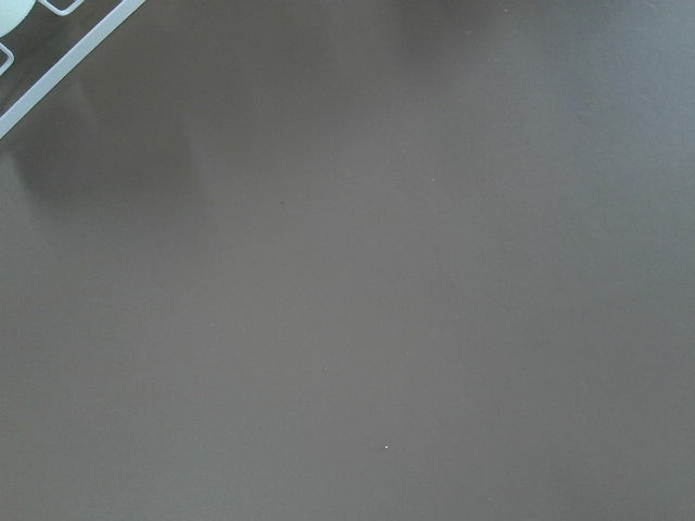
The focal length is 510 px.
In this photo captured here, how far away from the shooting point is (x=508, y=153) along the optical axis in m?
0.356

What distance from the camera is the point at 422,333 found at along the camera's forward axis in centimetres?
35.5

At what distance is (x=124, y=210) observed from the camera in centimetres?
35.9

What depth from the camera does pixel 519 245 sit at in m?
0.355

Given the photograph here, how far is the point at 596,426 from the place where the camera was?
35.2 centimetres

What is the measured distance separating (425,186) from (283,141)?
0.105 m

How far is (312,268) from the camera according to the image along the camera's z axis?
35.6 centimetres

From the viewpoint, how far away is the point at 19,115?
0.358 m

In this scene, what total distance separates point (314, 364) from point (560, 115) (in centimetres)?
24.7

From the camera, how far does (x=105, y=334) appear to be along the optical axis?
35.7cm

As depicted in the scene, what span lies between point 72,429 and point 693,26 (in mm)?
526

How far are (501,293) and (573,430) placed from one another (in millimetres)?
108

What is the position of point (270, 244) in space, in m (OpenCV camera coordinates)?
(-0.054, -0.013, 0.357)

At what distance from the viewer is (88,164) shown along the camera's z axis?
1.180 feet

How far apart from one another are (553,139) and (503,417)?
198 mm

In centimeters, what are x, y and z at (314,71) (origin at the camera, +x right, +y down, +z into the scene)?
(-2.4, -13.7, 35.9)

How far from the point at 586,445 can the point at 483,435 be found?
72 millimetres

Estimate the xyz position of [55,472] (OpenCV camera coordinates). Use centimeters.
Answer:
(-20.7, 14.8, 35.6)
